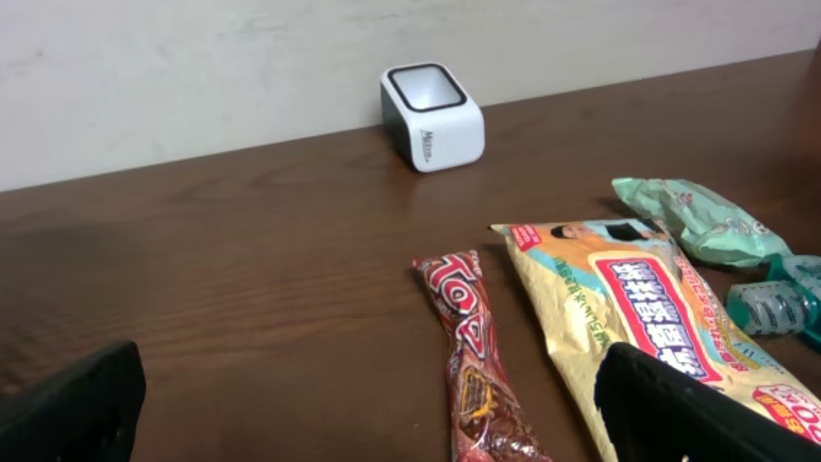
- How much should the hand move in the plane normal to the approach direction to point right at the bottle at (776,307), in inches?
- 9.9 inches to the right / 4.4 inches down.
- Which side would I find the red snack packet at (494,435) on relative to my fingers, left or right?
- Right.
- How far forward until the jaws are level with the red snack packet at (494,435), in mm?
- 89 millimeters.
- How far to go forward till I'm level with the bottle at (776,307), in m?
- 0.158 meters.
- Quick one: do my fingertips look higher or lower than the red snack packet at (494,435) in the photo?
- Higher.
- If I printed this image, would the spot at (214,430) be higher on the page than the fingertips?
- No.
